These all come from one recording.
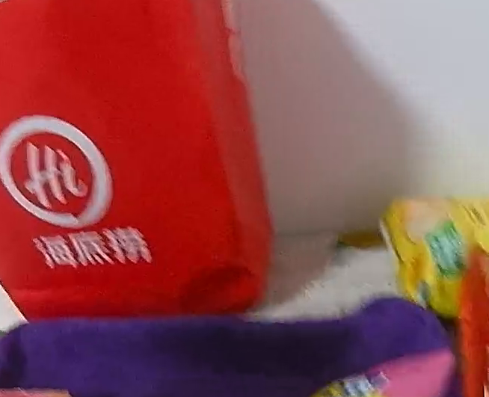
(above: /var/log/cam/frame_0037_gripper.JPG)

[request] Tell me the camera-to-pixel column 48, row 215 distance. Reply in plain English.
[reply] Around 30.2 centimeters.
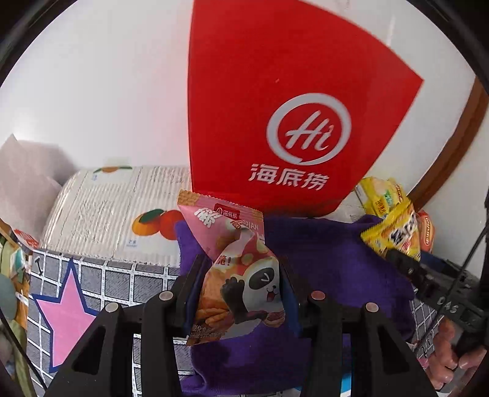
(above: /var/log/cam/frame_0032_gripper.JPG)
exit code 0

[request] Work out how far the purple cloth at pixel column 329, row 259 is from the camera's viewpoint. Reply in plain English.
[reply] Somewhere near 25.1 centimeters.
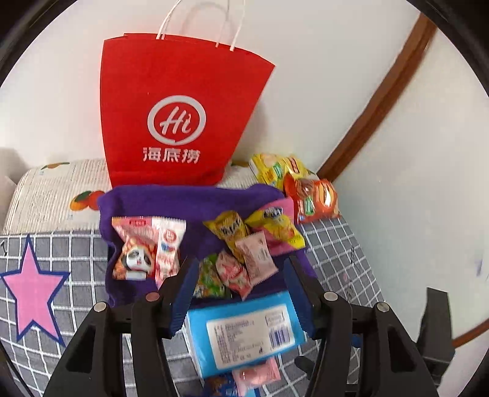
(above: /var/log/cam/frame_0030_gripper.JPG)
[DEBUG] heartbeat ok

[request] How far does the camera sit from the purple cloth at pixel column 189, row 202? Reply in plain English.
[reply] I'd estimate 33.1 centimeters.
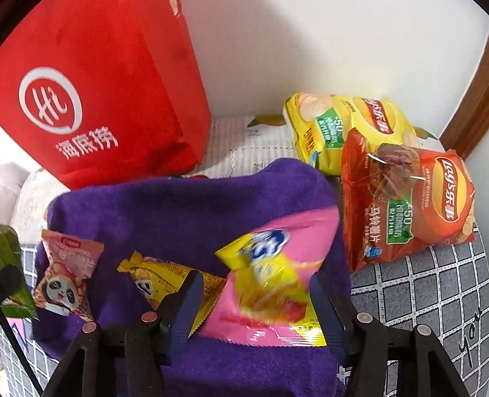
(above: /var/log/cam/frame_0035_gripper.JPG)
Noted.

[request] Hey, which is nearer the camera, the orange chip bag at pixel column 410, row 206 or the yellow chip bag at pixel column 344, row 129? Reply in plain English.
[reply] The closer one is the orange chip bag.
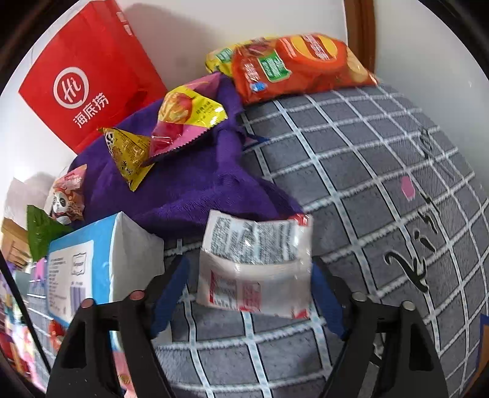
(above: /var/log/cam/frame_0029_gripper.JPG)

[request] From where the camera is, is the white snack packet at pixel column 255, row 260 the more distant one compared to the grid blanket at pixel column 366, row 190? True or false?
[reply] false
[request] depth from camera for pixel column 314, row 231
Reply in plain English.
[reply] The camera is 12.2 centimeters from pixel column 314, row 231.
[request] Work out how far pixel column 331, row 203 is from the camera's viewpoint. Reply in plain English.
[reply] 12.7 centimeters from the camera.
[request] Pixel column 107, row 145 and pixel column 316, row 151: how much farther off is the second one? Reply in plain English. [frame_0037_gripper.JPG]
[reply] Something like 12.9 centimeters.
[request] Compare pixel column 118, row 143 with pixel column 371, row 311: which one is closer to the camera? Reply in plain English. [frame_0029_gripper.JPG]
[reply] Closer: pixel column 371, row 311
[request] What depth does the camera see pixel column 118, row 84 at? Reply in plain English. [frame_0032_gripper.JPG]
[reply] 18.0 centimeters.
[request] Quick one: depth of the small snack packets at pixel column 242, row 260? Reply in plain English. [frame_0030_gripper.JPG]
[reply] The small snack packets at pixel column 242, row 260 sits about 30.3 centimeters away.
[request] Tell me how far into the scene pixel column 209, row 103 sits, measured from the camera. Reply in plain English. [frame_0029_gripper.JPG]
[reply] 14.3 centimeters from the camera.
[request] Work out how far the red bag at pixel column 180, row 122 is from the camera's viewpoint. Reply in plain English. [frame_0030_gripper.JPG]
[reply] I'd estimate 23.4 centimeters.
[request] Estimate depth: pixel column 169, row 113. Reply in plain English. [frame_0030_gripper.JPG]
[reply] Maybe 21.6 centimeters.
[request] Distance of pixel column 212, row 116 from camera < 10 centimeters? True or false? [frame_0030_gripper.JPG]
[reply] false
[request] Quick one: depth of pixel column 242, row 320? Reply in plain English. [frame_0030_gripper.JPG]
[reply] 20.5 centimeters from the camera.
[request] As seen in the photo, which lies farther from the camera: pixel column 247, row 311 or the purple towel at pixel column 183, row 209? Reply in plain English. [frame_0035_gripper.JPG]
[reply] Looks like the purple towel at pixel column 183, row 209.
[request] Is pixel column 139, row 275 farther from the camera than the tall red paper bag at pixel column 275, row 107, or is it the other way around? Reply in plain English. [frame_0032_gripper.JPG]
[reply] That would be pixel column 139, row 275.
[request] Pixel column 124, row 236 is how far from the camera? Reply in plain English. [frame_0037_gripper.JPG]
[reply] Maybe 30.4 centimeters.
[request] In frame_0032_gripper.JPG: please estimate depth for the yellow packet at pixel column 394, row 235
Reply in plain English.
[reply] The yellow packet at pixel column 394, row 235 sits about 14.3 centimeters away.
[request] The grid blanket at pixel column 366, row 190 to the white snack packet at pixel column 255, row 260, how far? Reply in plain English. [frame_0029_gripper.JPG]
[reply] Around 10.1 centimeters, point to point.
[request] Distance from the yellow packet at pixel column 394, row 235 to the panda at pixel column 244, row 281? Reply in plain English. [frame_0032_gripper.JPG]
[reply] roughly 16.5 centimeters
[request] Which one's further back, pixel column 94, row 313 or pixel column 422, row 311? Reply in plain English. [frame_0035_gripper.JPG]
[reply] Pixel column 94, row 313 is the farther one.
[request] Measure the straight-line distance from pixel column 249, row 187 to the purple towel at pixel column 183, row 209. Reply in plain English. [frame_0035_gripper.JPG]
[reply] 7.0 centimeters or so.
